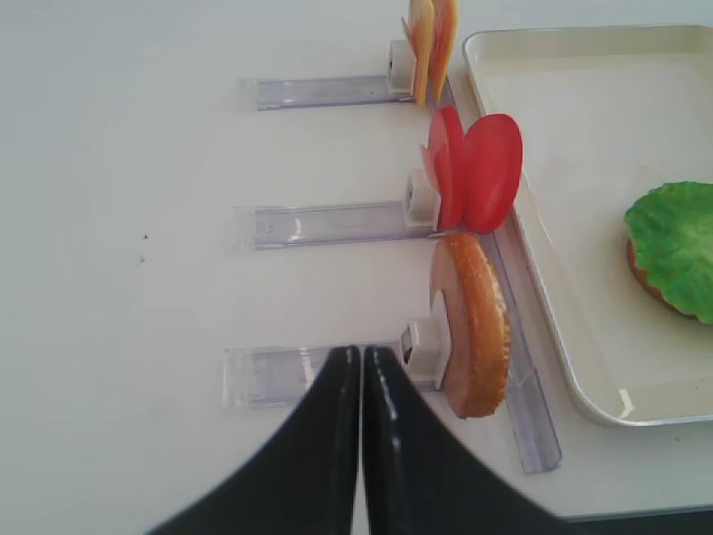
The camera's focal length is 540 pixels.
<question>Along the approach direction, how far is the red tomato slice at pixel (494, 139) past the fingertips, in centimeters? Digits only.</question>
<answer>23.9</answer>
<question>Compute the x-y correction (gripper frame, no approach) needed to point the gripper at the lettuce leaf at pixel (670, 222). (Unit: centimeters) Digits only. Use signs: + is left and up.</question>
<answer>-21.4, -5.3</answer>
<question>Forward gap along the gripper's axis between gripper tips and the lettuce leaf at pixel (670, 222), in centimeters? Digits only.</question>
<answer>25.0</answer>
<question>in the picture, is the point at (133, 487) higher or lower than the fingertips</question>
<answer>lower</answer>
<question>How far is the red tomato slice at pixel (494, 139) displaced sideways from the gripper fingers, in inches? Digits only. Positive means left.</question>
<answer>-3.4</answer>
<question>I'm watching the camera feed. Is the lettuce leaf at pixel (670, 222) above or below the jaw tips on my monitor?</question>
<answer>above</answer>
